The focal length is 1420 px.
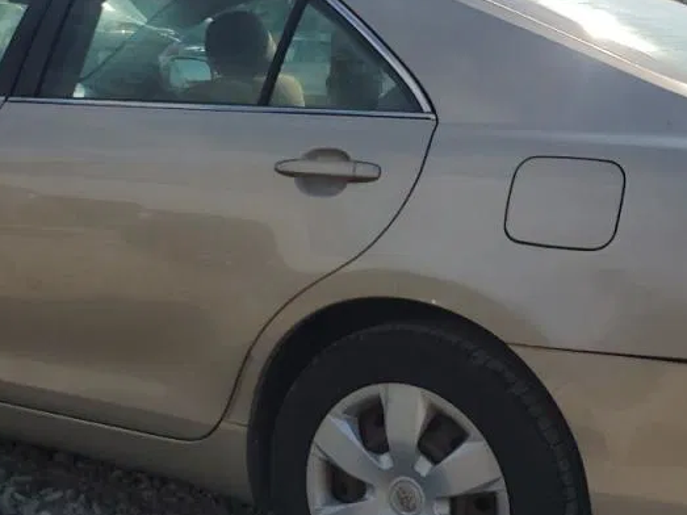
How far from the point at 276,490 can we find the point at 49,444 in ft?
2.63

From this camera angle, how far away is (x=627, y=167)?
9.08 feet

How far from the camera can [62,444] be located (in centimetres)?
368

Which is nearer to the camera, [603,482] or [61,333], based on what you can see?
[603,482]

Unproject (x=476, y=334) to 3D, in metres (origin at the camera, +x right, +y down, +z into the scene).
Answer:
(0.27, 0.16, 2.92)

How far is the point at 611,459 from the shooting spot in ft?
9.12

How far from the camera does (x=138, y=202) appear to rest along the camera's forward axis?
11.0ft

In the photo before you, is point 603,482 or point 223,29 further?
point 223,29

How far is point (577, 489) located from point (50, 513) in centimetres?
169

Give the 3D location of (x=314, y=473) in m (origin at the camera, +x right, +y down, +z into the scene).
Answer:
(-0.06, 0.48, 3.13)

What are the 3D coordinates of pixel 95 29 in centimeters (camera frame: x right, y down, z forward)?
(-65, -59, 368)

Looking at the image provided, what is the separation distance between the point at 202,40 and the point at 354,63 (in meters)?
0.46

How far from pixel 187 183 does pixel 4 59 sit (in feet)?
2.70

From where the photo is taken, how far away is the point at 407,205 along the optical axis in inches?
117

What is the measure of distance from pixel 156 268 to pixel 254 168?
35 centimetres

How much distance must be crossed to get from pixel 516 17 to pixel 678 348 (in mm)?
844

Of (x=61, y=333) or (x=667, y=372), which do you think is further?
(x=61, y=333)

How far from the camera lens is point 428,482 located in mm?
2965

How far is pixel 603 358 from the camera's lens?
2.75 m

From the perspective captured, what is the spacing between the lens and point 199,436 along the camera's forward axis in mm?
3359

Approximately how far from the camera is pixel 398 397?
9.80 feet
